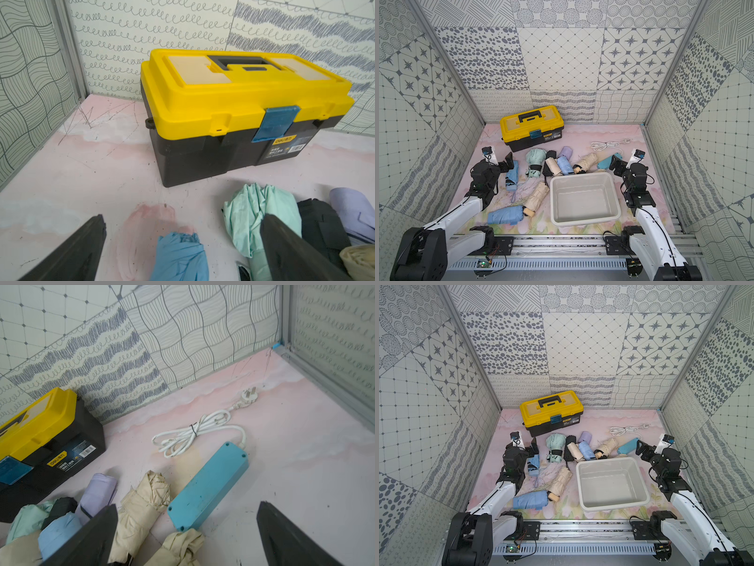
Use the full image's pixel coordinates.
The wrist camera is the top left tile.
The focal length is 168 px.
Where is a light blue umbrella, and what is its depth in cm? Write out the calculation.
Location: (180, 257)
Edges: (155, 257), (206, 257)
Size in the image = 206 − 155 = 51 px
True size ≈ 5.8 cm
Distance = focal length × true size ÷ size in the image = 168 × 5.8 ÷ 51 = 19.1 cm
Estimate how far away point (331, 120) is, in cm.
30.6
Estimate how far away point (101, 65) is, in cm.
47.1
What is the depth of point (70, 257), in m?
0.07
